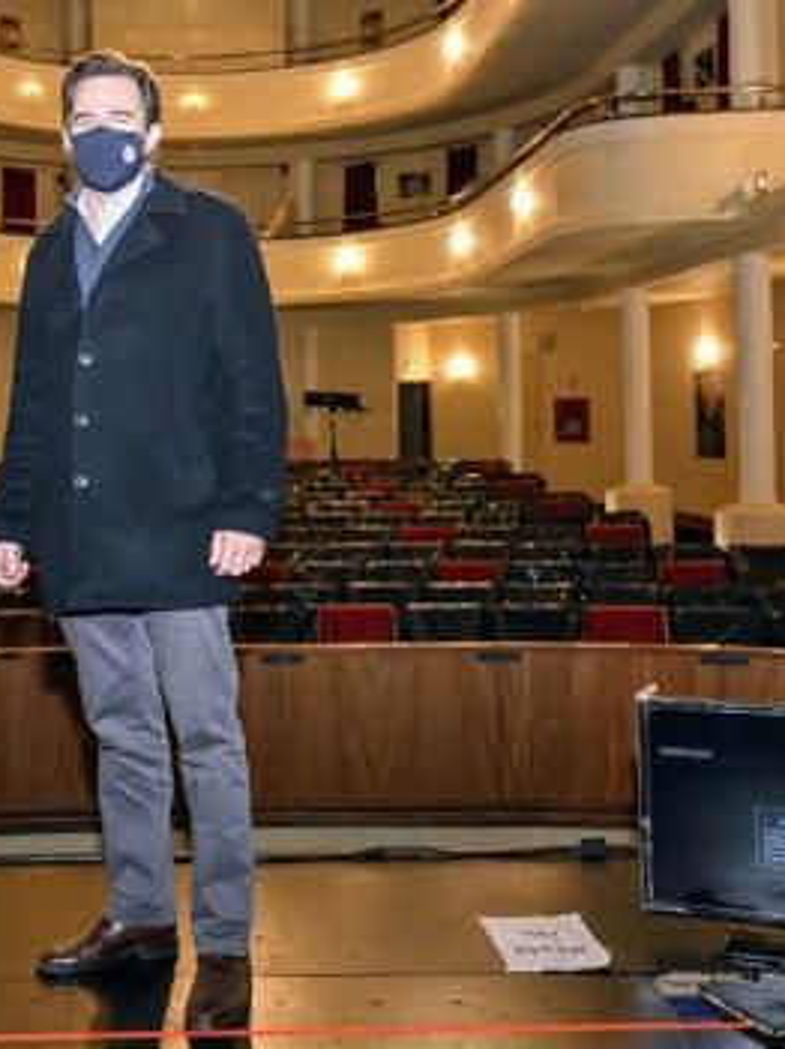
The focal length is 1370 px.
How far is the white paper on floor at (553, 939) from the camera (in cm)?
294.7
